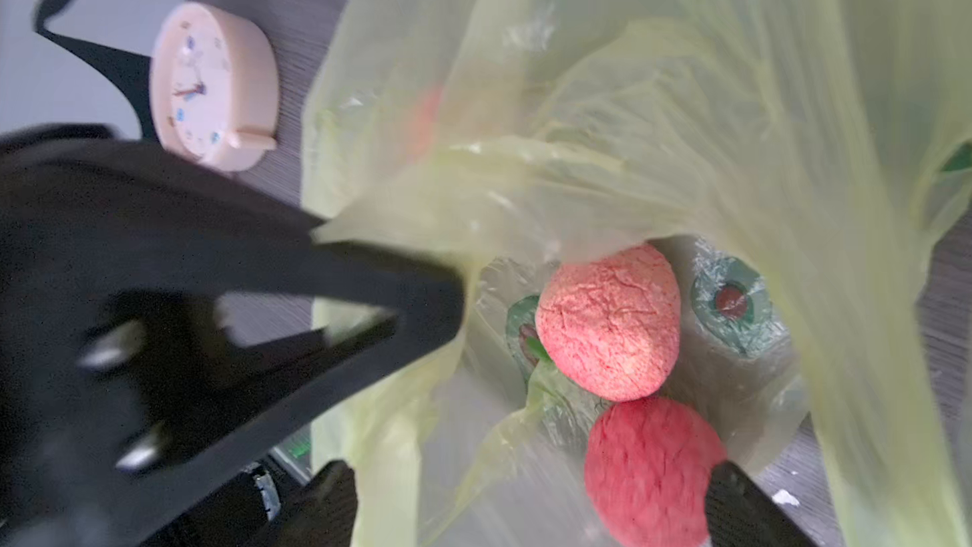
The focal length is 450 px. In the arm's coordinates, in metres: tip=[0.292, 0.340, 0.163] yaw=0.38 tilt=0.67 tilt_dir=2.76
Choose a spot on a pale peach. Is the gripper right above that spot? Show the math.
Pale peach: at (610, 323)
Where the gripper would land: (662, 364)
Gap right in the picture ≈ -0.017 m
Gap up in the picture ≈ 0.015 m
Picture right, in the arm's axes = (cos(yaw), sin(yaw)) = (cos(0.38), sin(0.38)) = (0.929, 0.371)
Picture up, in the arm's axes = (-sin(yaw), cos(yaw)) = (-0.371, 0.929)
Move = gap right × picture right + gap up × picture up = -0.017 × (0.929, 0.371) + 0.015 × (-0.371, 0.929) = (-0.021, 0.008) m
Goal = tip + move = (0.292, 0.340) + (-0.021, 0.008) = (0.271, 0.348) m
Length of the move = √((-0.021)² + 0.008²) = 0.022 m
Lined up (within 0.02 m)? 0.022 ≥ 0.02, so no
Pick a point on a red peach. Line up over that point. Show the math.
Red peach: at (649, 474)
Where the gripper would land: (662, 364)
Gap right in the picture ≈ -0.002 m
Gap up in the picture ≈ -0.037 m
Picture right, in the arm's axes = (cos(yaw), sin(yaw)) = (cos(0.38), sin(0.38)) = (0.929, 0.371)
Picture up, in the arm's axes = (-sin(yaw), cos(yaw)) = (-0.371, 0.929)
Move = gap right × picture right + gap up × picture up = -0.002 × (0.929, 0.371) + (-0.037) × (-0.371, 0.929) = (0.012, -0.035) m
Goal = tip + move = (0.292, 0.340) + (0.012, -0.035) = (0.304, 0.305) m
Length of the move = √(0.012² + (-0.035)²) = 0.037 m
Lined up before moving (within 0.02 m)? 0.037 ≥ 0.02, so no
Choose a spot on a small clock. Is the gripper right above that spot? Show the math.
Small clock: at (214, 87)
Where the gripper would land: (662, 364)
Gap right in the picture ≈ -0.351 m
Gap up in the picture ≈ 0.145 m
Picture right, in the arm's axes = (cos(yaw), sin(yaw)) = (cos(0.38), sin(0.38)) = (0.929, 0.371)
Picture up, in the arm's axes = (-sin(yaw), cos(yaw)) = (-0.371, 0.929)
Move = gap right × picture right + gap up × picture up = -0.351 × (0.929, 0.371) + 0.145 × (-0.371, 0.929) = (-0.380, 0.004) m
Goal = tip + move = (0.292, 0.340) + (-0.380, 0.004) = (-0.088, 0.344) m
Length of the move = √((-0.380)² + 0.004²) = 0.380 m
Lined up (within 0.02 m)? 0.380 ≥ 0.02, so no
